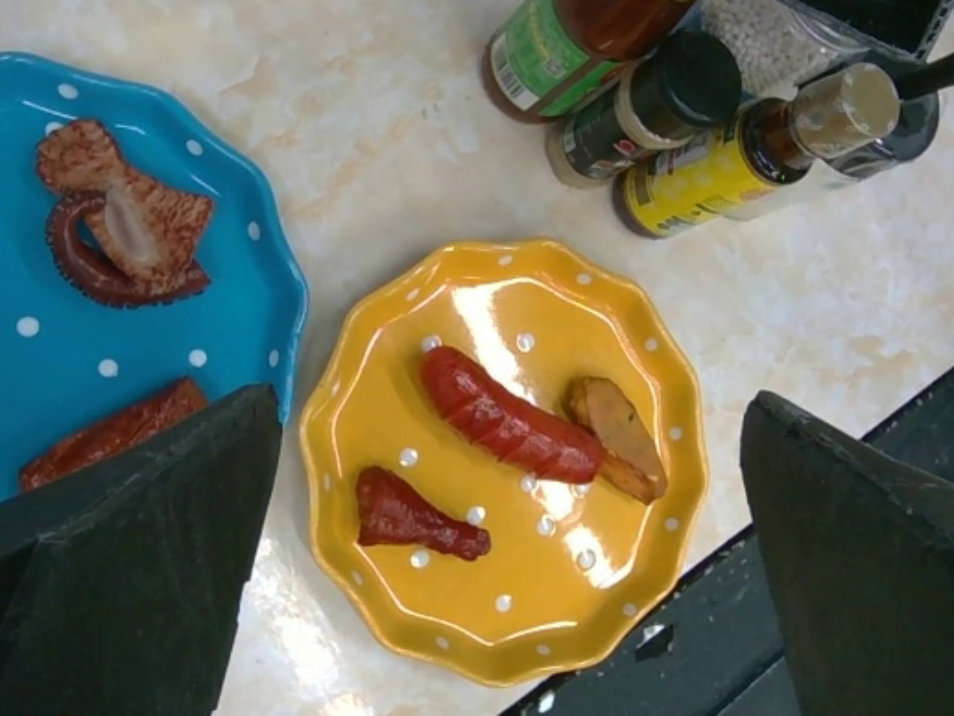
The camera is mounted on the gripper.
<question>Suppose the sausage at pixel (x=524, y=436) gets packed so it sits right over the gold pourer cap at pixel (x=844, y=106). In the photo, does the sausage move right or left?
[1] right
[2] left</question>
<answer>1</answer>
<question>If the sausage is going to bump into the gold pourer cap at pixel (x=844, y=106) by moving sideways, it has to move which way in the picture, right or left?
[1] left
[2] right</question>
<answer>2</answer>
